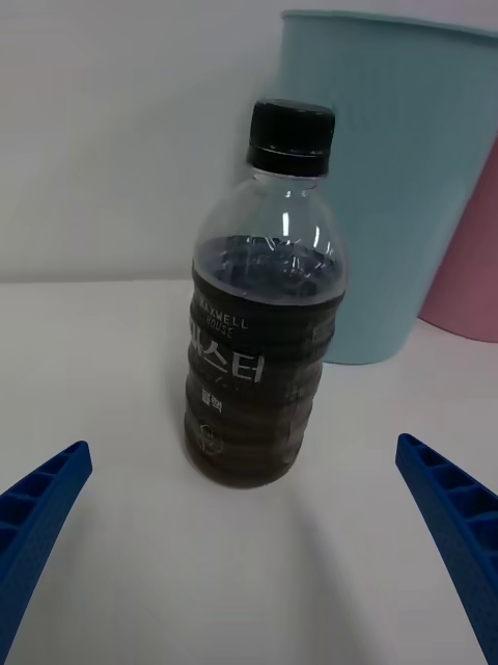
<question>If the light blue bin @ [416, 176] had to be moved to sit on the centre marker, should it go right or left?</question>
<answer>left</answer>
<question>If you were moving the light blue bin @ [416, 176] instead, would you move it right or left, as the camera sees it, to put it dead centre?</question>
<answer>left</answer>
